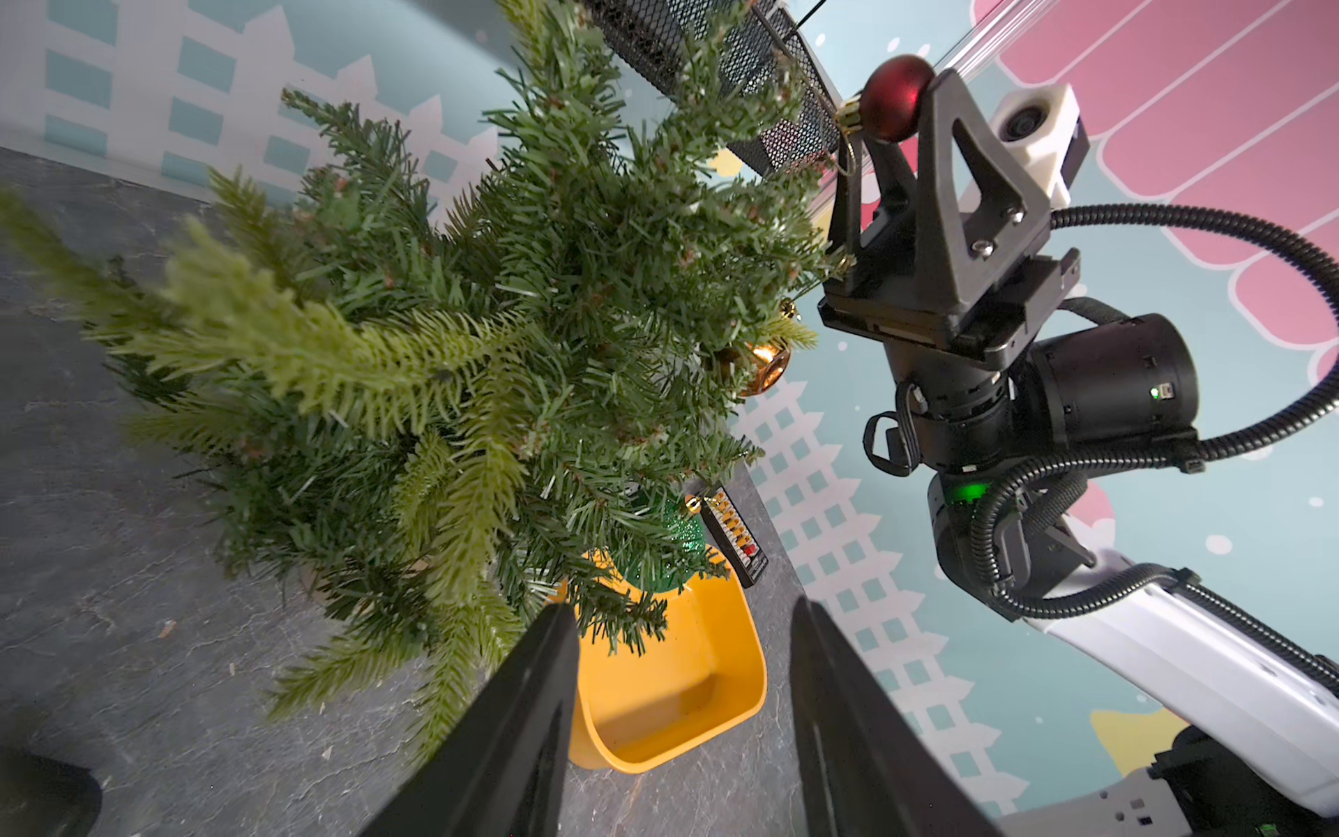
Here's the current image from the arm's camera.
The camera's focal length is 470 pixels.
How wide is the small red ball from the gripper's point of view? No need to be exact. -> Approximately 2 cm.
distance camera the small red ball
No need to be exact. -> The camera is 18 cm from the small red ball.
